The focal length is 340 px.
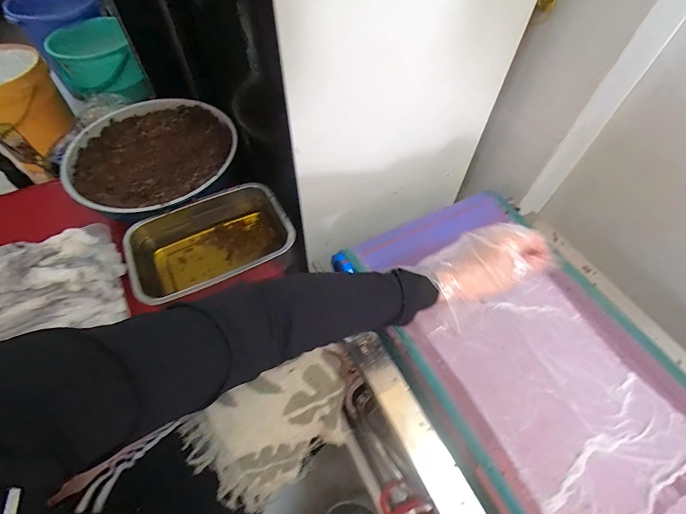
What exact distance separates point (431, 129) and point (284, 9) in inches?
12.64

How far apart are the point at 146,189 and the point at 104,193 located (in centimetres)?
6.0

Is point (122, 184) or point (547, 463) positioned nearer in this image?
point (547, 463)

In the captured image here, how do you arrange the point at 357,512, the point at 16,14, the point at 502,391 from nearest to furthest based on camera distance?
the point at 502,391 < the point at 357,512 < the point at 16,14

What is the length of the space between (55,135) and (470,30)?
1626mm

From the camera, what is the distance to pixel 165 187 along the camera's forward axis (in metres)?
0.57

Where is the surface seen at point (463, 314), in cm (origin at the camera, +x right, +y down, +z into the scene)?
(13.3, 6.4, 38.0)

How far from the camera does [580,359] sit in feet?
1.42

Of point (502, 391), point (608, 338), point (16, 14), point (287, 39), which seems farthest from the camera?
point (16, 14)

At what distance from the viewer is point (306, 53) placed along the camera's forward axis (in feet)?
1.21

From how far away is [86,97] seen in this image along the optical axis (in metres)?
1.32

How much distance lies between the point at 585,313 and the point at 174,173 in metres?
0.66

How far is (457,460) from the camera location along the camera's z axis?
38.1 cm

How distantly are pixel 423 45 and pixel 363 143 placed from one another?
146 millimetres

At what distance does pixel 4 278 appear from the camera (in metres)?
0.40

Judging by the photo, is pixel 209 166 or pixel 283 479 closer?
pixel 283 479

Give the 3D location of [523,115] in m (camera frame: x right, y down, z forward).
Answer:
(0.337, -0.266, 0.644)

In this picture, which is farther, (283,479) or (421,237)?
(421,237)

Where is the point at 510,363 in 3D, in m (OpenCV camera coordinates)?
(0.209, 0.133, 0.428)

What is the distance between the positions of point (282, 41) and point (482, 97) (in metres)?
0.37

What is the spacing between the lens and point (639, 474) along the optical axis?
14.35 inches

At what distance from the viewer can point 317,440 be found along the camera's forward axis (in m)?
0.49

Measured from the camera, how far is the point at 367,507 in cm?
53.7
